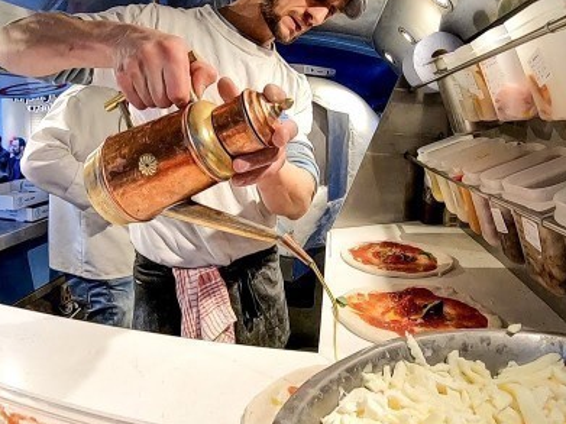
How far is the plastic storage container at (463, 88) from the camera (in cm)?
147.4
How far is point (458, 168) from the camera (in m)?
1.593
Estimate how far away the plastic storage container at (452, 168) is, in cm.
174.1
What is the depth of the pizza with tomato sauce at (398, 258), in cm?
174.9
